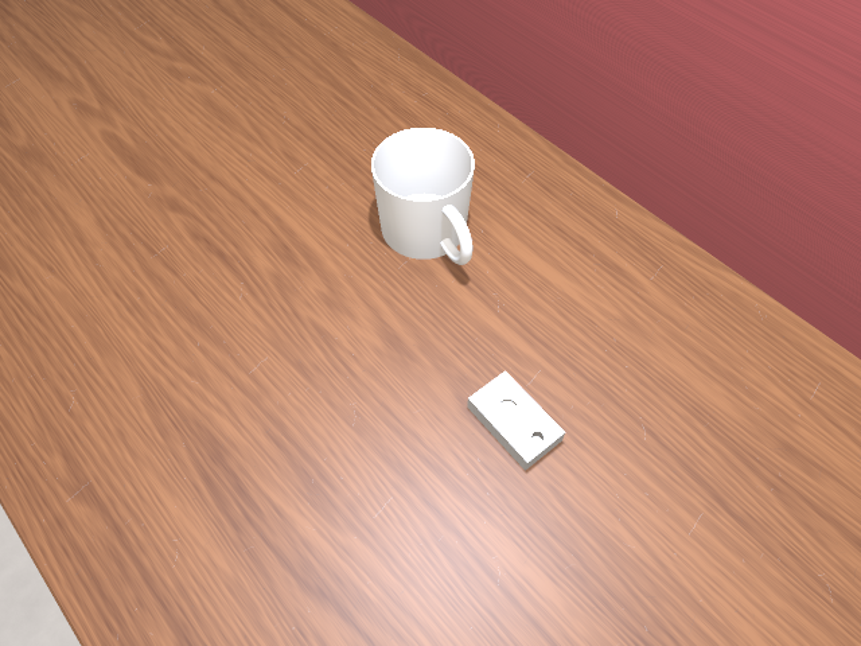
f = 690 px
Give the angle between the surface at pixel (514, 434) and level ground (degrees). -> around 1 deg
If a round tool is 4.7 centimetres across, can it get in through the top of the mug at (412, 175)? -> yes
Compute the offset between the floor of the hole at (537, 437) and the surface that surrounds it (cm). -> around 0.8 centimetres
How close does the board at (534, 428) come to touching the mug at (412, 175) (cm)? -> around 9.5 centimetres
